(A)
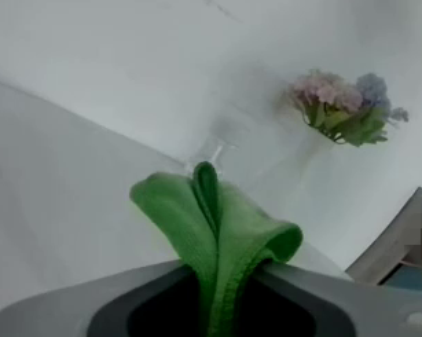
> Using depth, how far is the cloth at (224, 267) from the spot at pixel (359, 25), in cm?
Around 55.9 centimeters
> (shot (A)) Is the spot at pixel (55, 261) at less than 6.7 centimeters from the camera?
No
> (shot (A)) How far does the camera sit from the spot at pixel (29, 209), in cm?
Around 17.9 centimeters
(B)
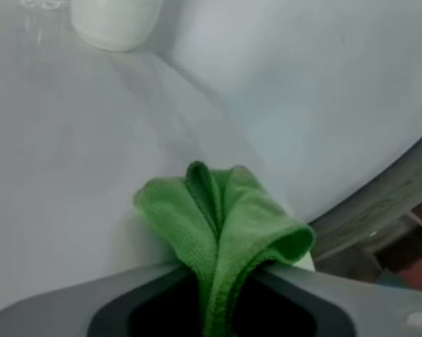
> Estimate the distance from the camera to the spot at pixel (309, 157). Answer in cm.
Around 47.7 centimeters
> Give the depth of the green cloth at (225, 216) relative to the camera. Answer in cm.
Around 11.1 centimeters
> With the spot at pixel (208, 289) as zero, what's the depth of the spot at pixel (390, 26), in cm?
Around 16.3 centimeters
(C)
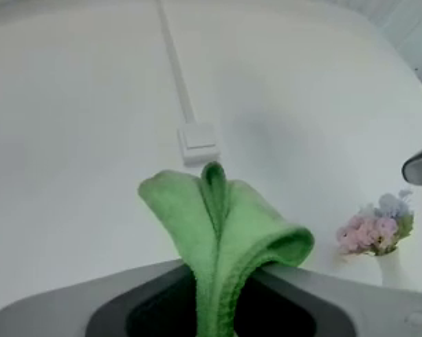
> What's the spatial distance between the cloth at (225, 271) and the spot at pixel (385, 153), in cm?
Around 91.9 centimeters
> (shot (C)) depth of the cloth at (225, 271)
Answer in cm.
Around 8.5 centimeters
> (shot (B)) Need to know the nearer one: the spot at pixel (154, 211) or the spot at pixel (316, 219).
The spot at pixel (154, 211)
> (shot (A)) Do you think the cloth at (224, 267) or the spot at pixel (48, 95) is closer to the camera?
The cloth at (224, 267)
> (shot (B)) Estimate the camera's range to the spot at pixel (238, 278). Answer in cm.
Around 8.5 centimeters
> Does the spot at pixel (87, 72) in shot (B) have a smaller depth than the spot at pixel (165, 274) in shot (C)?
No
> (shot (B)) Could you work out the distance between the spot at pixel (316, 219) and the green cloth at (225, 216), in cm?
Around 67.9 centimeters
